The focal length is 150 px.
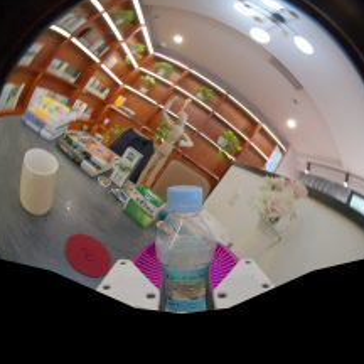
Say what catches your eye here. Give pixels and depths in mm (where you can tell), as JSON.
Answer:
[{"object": "clear plastic water bottle", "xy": [184, 253]}, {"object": "grey table", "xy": [61, 228]}, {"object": "cream-coloured cup", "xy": [39, 181]}, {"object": "white counter", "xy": [325, 241]}, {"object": "flat red coaster", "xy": [86, 252], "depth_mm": 189}]

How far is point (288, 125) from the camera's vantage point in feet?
6.02

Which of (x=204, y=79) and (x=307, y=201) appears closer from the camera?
(x=307, y=201)

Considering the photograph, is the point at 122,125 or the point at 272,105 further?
the point at 122,125

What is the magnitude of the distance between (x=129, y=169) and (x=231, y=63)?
2.13 metres

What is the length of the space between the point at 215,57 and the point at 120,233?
243.2 centimetres

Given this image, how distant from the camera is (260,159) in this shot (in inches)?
98.90

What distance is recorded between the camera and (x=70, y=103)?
126.6 cm

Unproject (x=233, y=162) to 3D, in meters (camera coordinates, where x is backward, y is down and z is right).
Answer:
(-1.378, -0.189, 0.504)

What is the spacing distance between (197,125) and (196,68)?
3.617 feet

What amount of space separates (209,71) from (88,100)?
2.11m

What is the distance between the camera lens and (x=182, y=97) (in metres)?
2.24

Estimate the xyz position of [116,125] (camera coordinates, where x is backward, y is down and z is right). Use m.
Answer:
(-2.294, -0.996, -1.153)

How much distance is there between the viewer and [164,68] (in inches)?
76.67

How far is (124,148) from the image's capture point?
1.02 m

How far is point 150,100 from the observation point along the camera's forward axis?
86.14 inches

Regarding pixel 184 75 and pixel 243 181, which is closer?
pixel 243 181

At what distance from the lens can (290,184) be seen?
0.42 m
